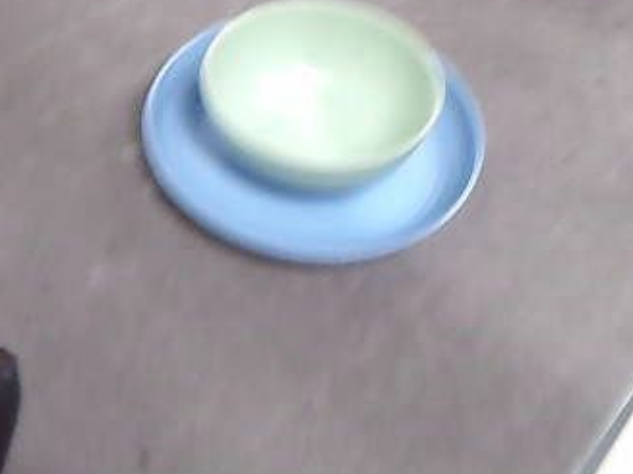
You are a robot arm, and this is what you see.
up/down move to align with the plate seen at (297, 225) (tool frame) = 5.4 in down
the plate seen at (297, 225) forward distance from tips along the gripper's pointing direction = 13.5 in
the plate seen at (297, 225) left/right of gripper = Left
